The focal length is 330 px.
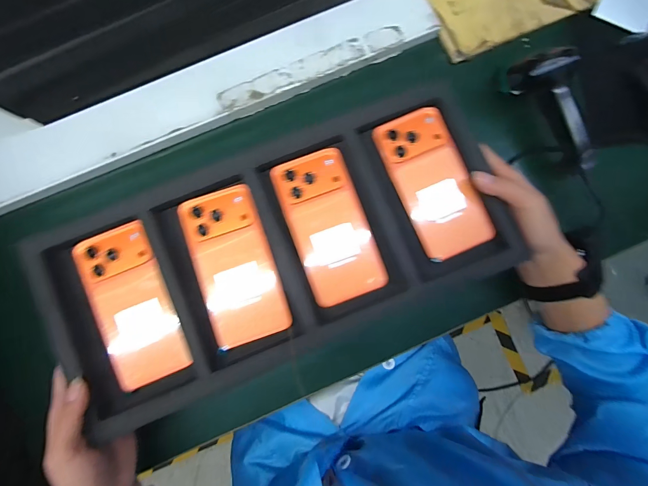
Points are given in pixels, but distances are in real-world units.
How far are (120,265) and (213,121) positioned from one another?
0.688 feet

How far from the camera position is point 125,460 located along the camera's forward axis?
1.133 feet

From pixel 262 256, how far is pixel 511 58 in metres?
0.441

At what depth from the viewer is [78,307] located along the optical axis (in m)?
0.338

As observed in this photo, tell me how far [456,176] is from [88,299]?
1.356ft

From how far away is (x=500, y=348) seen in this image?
3.805 ft

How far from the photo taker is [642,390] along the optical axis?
34.5cm

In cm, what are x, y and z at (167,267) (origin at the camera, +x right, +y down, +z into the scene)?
(-16.0, 2.5, 33.9)

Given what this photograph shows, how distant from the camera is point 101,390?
33.1 centimetres

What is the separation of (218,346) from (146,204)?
16.9 cm

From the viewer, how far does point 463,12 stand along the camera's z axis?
459mm

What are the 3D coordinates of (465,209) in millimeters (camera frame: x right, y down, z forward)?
(153, -37, 357)

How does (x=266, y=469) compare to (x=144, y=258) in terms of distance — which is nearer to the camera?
(x=144, y=258)

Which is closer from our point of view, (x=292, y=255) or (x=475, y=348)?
(x=292, y=255)

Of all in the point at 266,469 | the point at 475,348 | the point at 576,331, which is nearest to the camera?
the point at 576,331

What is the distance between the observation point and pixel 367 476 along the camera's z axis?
1.080 ft

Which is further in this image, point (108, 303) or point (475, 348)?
point (475, 348)

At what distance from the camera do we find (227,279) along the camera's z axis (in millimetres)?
351

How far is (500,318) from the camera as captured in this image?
1153 millimetres

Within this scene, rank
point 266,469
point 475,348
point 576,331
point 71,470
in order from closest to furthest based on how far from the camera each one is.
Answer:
point 71,470 → point 576,331 → point 266,469 → point 475,348

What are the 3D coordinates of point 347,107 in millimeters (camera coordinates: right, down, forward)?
(28, -161, 393)

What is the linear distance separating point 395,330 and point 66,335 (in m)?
0.361

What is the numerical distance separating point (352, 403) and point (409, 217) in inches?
11.67
